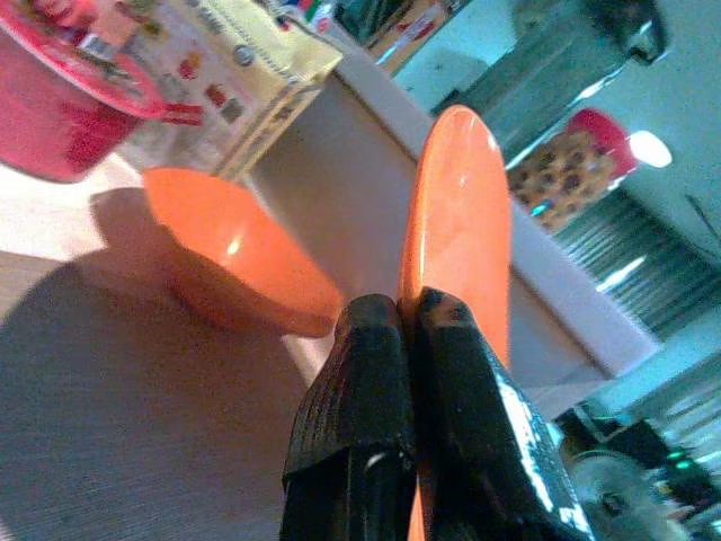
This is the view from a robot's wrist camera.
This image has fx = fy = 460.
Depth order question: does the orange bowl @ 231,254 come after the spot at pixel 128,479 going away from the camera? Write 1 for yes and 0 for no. 1
